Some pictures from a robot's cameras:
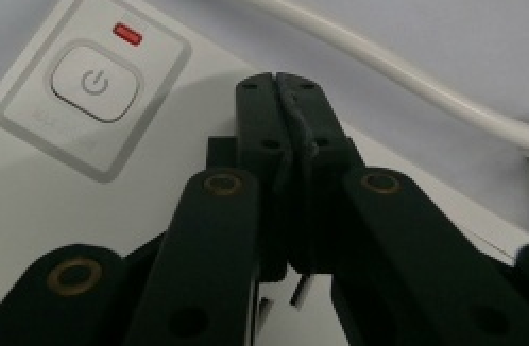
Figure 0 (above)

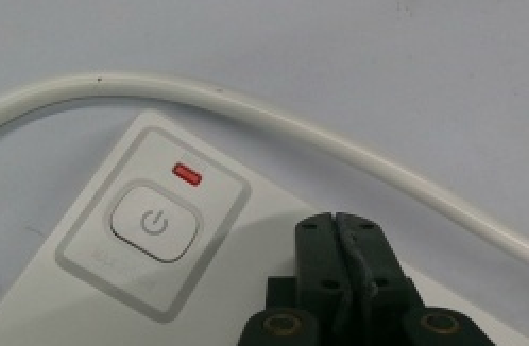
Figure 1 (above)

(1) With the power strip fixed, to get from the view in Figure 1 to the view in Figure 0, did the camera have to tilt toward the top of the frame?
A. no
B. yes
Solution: A
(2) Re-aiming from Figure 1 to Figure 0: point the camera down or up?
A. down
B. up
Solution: A
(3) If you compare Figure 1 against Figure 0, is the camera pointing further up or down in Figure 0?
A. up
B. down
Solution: B
